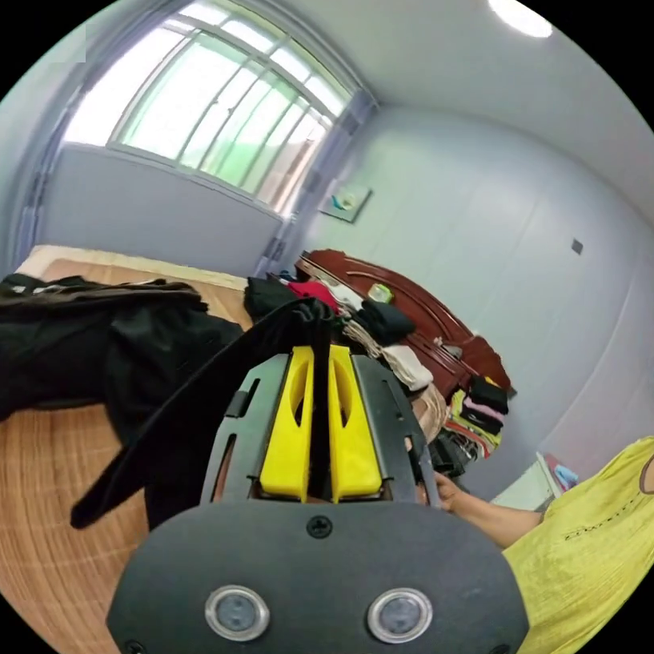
Pixel [493, 485] is at a depth of 1.29 metres.
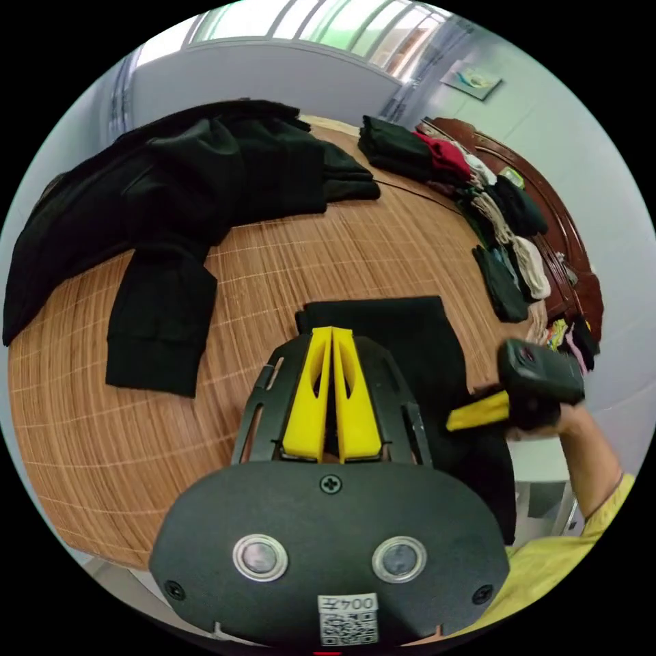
Pixel [224, 359] is at a depth of 0.22 metres.
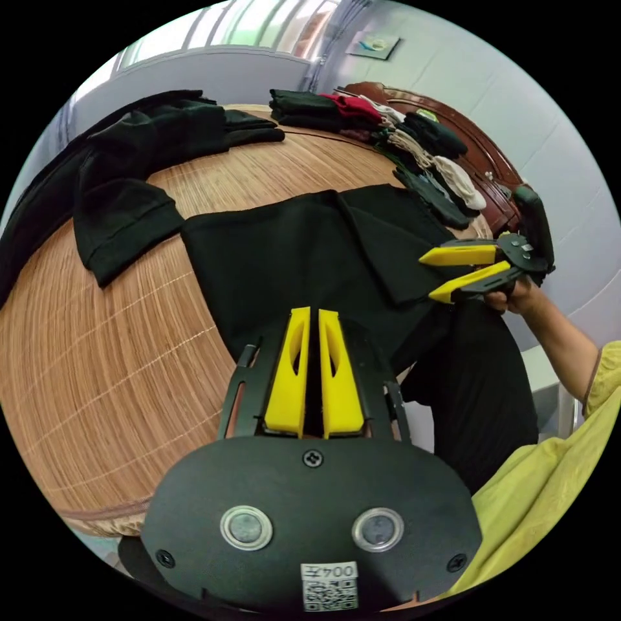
Pixel [206, 321] is at a depth of 0.16 metres.
